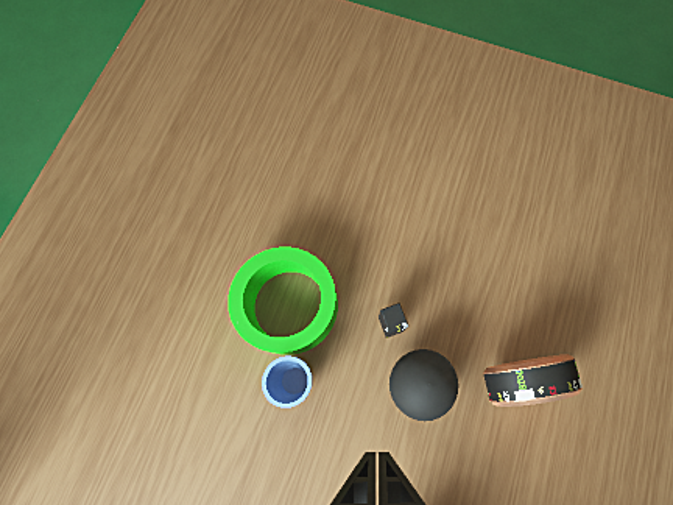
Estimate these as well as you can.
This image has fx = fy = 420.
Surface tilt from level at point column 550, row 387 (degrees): 1 degree
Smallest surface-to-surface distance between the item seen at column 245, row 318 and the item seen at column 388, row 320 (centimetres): 4.4 centimetres
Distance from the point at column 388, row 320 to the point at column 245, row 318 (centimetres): 13.8 centimetres
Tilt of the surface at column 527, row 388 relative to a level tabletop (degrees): 28 degrees
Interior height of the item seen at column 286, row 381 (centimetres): 4.7 centimetres
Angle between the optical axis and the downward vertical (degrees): 16 degrees
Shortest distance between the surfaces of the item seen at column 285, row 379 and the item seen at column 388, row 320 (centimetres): 8.1 centimetres
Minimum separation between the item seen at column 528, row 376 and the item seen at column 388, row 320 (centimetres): 8.5 centimetres
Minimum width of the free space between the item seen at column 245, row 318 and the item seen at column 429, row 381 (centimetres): 7.5 centimetres
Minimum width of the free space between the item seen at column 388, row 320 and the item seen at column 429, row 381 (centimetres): 2.2 centimetres
